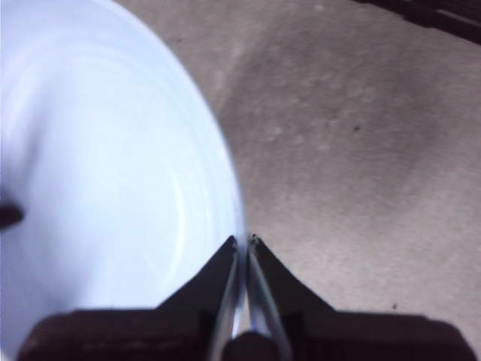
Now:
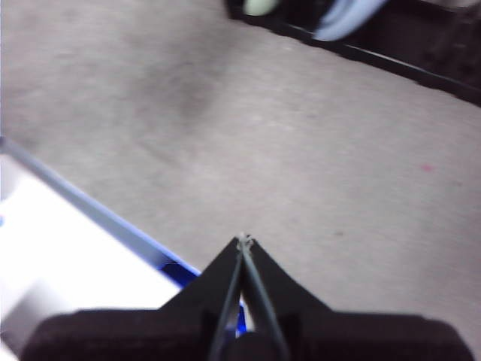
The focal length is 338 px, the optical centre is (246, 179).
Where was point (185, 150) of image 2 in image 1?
hidden
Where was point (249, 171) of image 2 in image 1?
[272, 211]
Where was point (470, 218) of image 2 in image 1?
out of view
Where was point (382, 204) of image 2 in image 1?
[459, 271]
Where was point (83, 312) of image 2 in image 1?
on the gripper
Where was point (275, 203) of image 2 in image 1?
[308, 257]
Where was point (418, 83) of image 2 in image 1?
out of view
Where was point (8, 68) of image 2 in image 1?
out of view
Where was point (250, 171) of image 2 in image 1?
[273, 210]
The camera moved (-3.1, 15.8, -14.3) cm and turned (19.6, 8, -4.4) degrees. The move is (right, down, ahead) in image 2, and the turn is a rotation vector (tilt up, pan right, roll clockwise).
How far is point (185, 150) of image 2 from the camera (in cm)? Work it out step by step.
In image 1: hidden, so can't triangulate
Estimated depth ~ 48.7 cm
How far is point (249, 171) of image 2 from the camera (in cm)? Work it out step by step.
In image 1: (272, 211)
Lens distortion: small
Corrected for the turn = (272, 211) rotated by (-19.6, -8, 4.4) degrees = (217, 337)
Shift in y = 337 - 171 = 166 px
Pixels from centre = 337 - 179 = 158 px
Depth = (focal length * move down - pixels from centre * move ahead) / shift = (338 * 15.8 - 158 * (-14.3)) / 166 = (5340.4 - (-2259.4)) / 166 = 7599.8 / 166 = 45.8 cm
